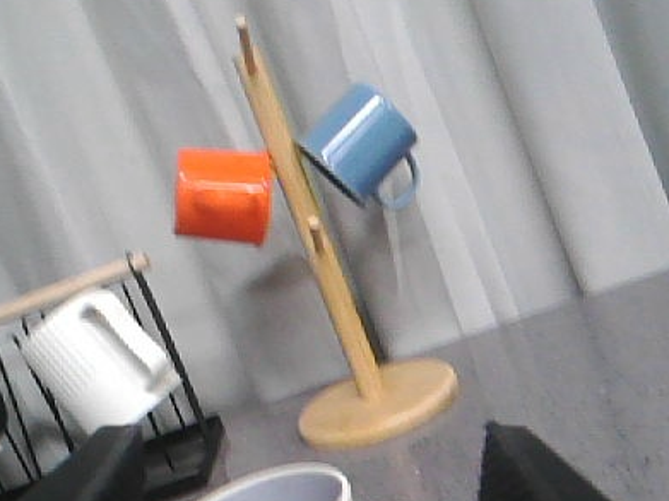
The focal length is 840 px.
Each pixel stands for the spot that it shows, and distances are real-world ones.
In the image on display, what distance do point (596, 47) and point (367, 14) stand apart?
0.628 ft

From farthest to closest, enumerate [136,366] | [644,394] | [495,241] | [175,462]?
[495,241] > [175,462] > [136,366] > [644,394]

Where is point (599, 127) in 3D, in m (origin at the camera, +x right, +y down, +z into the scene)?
(0.223, -0.103, 0.724)

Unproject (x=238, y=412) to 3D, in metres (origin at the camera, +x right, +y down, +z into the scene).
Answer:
(-0.092, 0.156, 0.801)

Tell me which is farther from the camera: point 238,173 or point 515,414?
point 238,173

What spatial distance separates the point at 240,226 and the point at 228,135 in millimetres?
146

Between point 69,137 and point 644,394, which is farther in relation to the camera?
point 69,137

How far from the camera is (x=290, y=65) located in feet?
2.47

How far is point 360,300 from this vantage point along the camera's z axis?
2.545 ft

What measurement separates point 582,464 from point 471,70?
15.41 inches

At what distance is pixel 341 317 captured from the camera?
65.5 centimetres

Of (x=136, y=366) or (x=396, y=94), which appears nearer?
(x=136, y=366)

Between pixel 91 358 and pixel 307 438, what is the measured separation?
0.18 meters

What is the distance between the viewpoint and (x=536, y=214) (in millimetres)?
767

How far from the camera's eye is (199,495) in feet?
2.10

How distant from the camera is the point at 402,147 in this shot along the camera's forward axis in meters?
0.64

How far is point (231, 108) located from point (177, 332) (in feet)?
0.72

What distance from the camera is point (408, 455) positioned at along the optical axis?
1.855 ft

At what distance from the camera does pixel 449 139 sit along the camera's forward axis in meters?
0.74

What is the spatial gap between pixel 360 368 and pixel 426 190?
17.9 centimetres

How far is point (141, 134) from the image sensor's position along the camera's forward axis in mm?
756

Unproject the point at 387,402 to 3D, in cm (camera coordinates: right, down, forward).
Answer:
(4.1, 11.7, 64.2)

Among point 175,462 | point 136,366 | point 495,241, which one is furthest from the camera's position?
point 495,241
